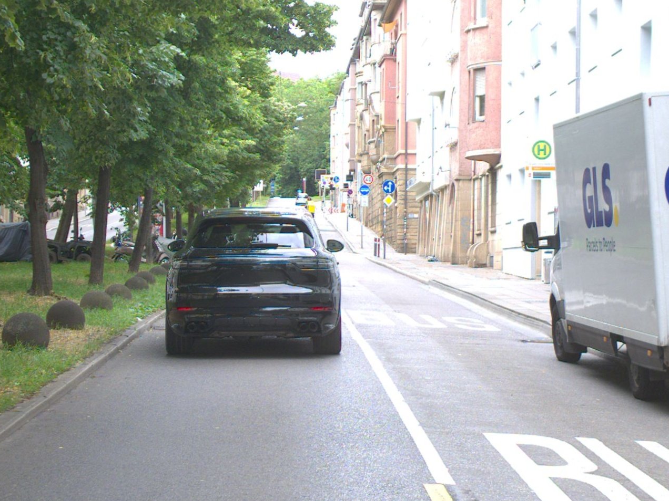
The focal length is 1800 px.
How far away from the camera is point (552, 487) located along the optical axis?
11091mm

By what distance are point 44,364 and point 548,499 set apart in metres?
7.77

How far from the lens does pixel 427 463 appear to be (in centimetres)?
1203

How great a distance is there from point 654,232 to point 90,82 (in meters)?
7.40

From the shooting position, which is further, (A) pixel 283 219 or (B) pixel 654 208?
(A) pixel 283 219

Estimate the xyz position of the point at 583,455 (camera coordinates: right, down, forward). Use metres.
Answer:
(1.75, 1.43, 12.73)

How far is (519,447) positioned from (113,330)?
35.7 ft

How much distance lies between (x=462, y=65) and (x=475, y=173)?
215 inches

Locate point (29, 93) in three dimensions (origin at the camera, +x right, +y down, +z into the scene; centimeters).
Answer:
(-344, -176, 2024)

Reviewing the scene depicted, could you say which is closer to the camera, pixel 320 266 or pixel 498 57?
pixel 320 266

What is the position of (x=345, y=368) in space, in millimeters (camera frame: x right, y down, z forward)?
(122, 1254, 19166)

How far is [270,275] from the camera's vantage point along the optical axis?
19072 mm

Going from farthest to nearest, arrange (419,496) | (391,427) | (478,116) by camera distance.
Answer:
(478,116), (391,427), (419,496)

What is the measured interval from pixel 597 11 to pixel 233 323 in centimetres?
2287

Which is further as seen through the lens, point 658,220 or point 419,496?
point 658,220

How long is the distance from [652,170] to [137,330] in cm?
970

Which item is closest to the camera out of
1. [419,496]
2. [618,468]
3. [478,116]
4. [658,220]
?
[419,496]

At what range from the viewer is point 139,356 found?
20.6 metres

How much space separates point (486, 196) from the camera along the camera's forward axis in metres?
66.0

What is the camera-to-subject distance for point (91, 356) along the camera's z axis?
18.5 m

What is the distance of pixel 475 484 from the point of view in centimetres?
1115

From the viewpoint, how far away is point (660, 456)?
12.9 meters

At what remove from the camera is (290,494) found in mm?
10449
